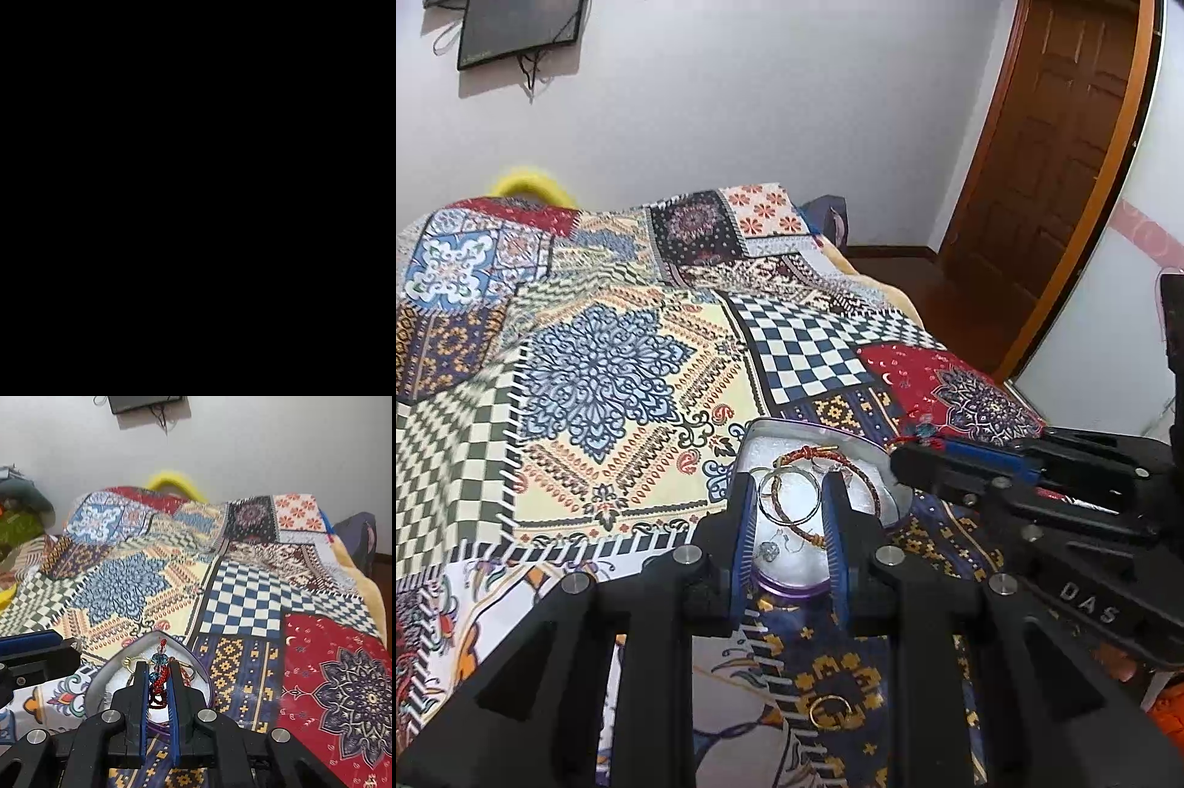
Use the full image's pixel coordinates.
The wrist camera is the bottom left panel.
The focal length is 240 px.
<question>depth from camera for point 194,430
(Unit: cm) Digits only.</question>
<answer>109</answer>
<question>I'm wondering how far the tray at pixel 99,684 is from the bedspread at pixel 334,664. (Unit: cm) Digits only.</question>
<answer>21</answer>
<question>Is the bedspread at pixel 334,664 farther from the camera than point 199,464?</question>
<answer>No.</answer>
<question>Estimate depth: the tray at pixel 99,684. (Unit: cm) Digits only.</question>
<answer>18</answer>
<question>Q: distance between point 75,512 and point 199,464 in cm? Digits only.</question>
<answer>89</answer>
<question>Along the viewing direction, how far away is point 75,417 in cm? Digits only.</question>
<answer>103</answer>
